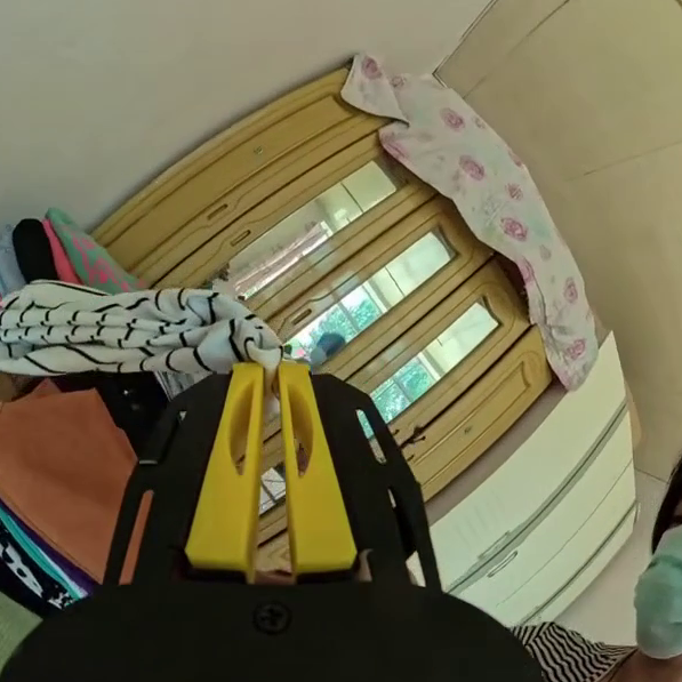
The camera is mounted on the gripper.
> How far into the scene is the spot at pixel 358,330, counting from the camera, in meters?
1.703 m
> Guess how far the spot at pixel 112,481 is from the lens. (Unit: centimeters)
49.7 cm
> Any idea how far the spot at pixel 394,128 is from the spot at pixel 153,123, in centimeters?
127.1 cm
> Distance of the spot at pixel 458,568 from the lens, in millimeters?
1959 mm
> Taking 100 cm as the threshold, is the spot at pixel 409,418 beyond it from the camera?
yep
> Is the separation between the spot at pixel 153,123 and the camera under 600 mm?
nope
